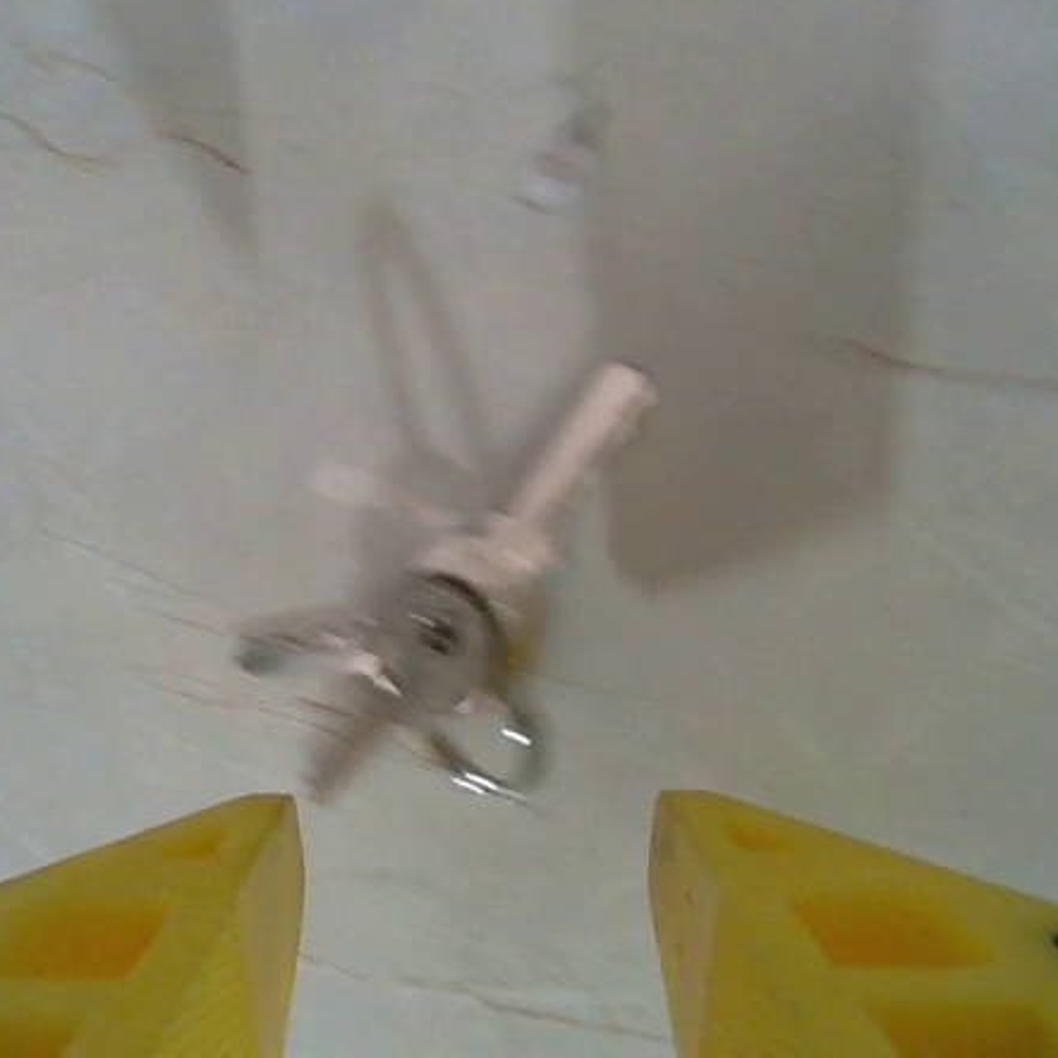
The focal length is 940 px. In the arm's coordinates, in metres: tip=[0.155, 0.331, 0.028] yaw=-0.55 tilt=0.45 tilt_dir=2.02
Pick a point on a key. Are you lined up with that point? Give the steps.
Key: pixel (566, 460)
Going straight down, the gripper lands at: (534, 752)
Offset right in the image ~ 0.004 m
Offset up in the image ~ 0.035 m
Image right, in the arm's axes = (cos(yaw), sin(yaw)) = (cos(-0.55), sin(-0.55)) = (0.853, -0.523)
Image up, in the arm's axes = (-sin(yaw), cos(yaw)) = (0.523, 0.853)
Move = offset right * image right + offset up * image up = 0.004 * (0.853, -0.523) + 0.035 * (0.523, 0.853) = (0.022, 0.028) m
Goal = tip + move = (0.155, 0.331) + (0.022, 0.028) = (0.177, 0.359) m
Distance to move = sqrt(0.022**2 + 0.028**2) = 0.036 m
Lined up (within 0.02 m)? 0.036 >= 0.02, so no
